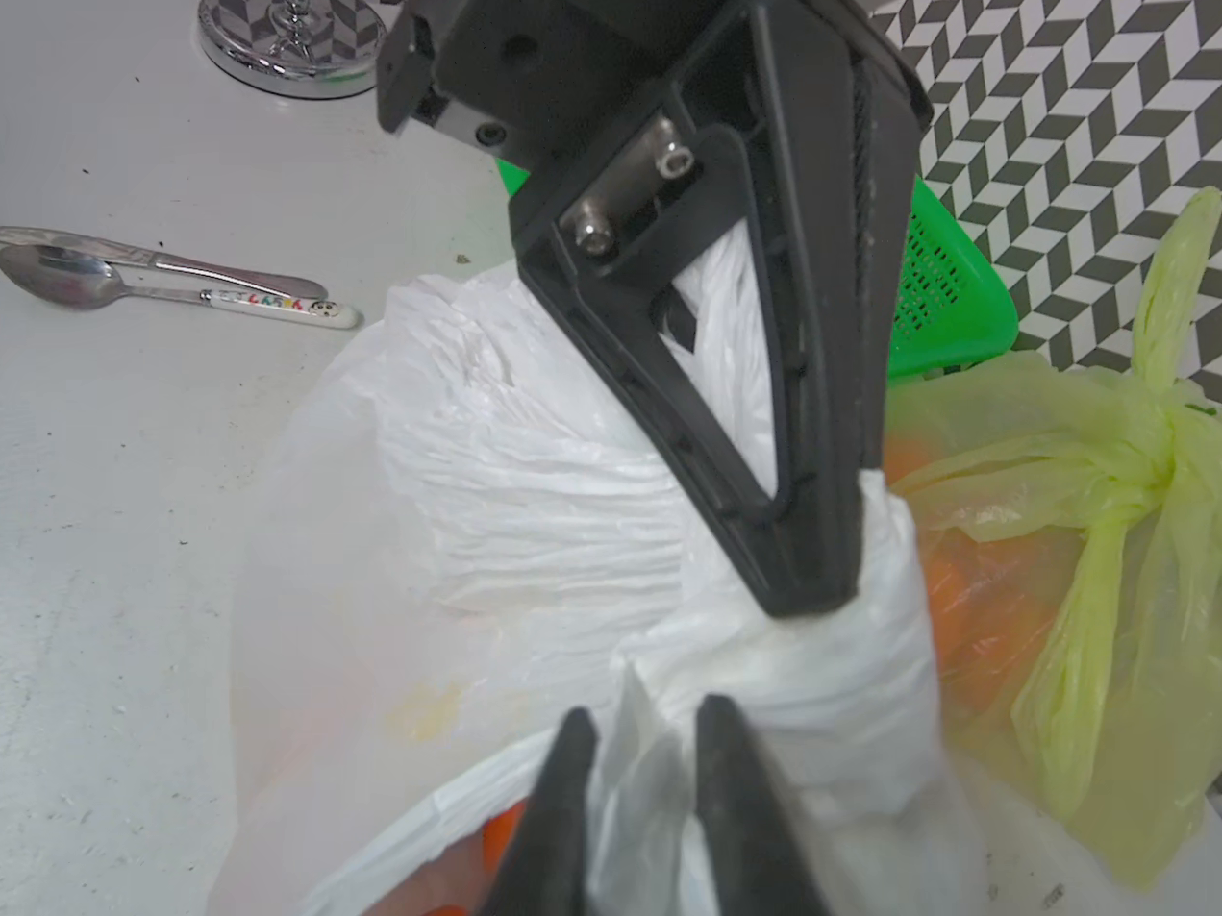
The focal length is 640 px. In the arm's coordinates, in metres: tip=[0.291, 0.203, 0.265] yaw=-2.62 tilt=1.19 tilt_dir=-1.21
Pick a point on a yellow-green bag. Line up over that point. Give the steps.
Yellow-green bag: at (1114, 632)
Going straight down, the gripper lands at: (609, 735)
Gap right in the image ≈ 0.266 m
Gap up in the image ≈ 0.076 m
Image right, in the arm's axes = (cos(yaw), sin(yaw)) = (cos(-2.62), sin(-2.62)) = (-0.867, -0.498)
Image up, in the arm's axes = (-sin(yaw), cos(yaw)) = (0.498, -0.867)
Move = gap right × image right + gap up × image up = 0.266 × (-0.867, -0.498) + 0.076 × (0.498, -0.867) = (-0.193, -0.198) m
New position = tip + move = (0.291, 0.203) + (-0.193, -0.198) = (0.098, 0.005) m
Length of the move = √((-0.193)² + (-0.198)²) = 0.277 m
Lined up before moving (within 0.02 m)? 0.277 ≥ 0.02, so no
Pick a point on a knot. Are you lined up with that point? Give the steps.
Knot: at (1143, 464)
Going straight down, the gripper lands at: (609, 735)
Gap right in the image ≈ 0.286 m
Gap up in the image ≈ 0.140 m
Image right, in the arm's axes = (cos(yaw), sin(yaw)) = (cos(-2.62), sin(-2.62)) = (-0.867, -0.498)
Image up, in the arm's axes = (-sin(yaw), cos(yaw)) = (0.498, -0.867)
Move = gap right × image right + gap up × image up = 0.286 × (-0.867, -0.498) + 0.140 × (0.498, -0.867) = (-0.178, -0.264) m
New position = tip + move = (0.291, 0.203) + (-0.178, -0.264) = (0.113, -0.061) m
Length of the move = √((-0.178)² + (-0.264)²) = 0.318 m
Lined up (within 0.02 m)? 0.318 ≥ 0.02, so no
